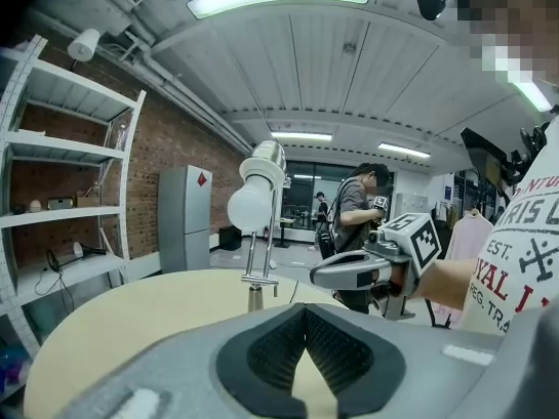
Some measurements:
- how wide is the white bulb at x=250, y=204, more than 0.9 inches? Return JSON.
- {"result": true}
